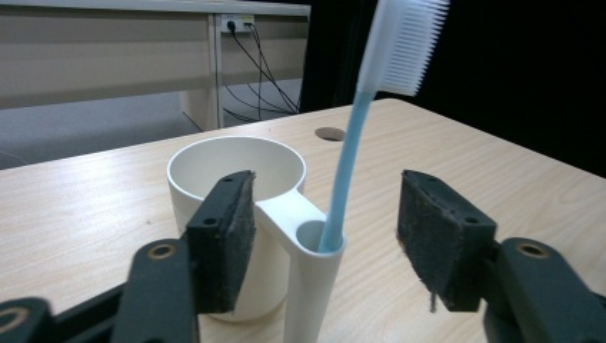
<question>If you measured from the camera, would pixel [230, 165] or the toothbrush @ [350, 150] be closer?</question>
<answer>the toothbrush @ [350, 150]</answer>
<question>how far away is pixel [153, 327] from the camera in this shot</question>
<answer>approx. 5 centimetres</answer>
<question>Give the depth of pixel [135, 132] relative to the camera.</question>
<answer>approx. 167 centimetres</answer>
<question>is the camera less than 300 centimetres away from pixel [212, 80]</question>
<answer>yes</answer>
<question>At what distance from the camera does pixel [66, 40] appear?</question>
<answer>approx. 107 centimetres</answer>
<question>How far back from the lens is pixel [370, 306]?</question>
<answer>approx. 21 centimetres</answer>
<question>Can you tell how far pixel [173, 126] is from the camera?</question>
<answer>approx. 173 centimetres</answer>
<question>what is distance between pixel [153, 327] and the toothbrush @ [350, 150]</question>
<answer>approx. 7 centimetres</answer>
